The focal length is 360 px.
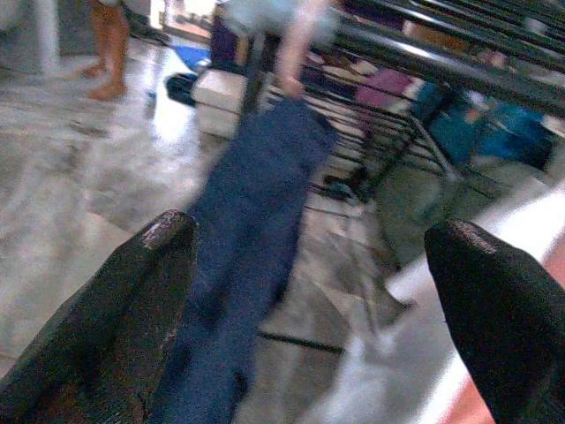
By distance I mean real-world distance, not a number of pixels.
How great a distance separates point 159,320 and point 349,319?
3.495ft

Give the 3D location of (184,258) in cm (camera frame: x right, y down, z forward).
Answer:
(-2.4, 1.2, 9.0)

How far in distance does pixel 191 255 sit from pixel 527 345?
7.5cm

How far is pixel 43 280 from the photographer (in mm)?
909

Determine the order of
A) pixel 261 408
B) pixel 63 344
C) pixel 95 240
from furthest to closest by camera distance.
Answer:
pixel 95 240
pixel 261 408
pixel 63 344

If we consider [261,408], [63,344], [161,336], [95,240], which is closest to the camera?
[63,344]

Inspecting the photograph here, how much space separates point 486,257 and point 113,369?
7.5 centimetres

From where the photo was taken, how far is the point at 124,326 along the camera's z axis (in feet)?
0.208

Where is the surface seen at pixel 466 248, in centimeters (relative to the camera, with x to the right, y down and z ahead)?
(4.2, 0.9, 8.3)

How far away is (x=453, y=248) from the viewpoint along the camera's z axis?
0.088m

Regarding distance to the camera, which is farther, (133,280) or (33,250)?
(33,250)

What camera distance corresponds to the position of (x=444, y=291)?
92mm

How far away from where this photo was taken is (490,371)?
7.4 cm

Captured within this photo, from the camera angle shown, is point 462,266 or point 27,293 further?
point 27,293

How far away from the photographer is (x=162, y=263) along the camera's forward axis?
0.077 m

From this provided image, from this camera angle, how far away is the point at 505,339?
69 millimetres

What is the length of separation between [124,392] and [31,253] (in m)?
1.095

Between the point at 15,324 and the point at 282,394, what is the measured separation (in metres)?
0.638

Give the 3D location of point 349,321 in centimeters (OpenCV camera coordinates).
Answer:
(19.6, 33.2, 106.4)

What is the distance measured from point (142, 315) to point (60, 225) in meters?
1.153

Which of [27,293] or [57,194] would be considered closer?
[27,293]

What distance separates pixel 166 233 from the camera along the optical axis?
83 mm

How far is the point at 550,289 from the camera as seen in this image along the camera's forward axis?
6.5 centimetres
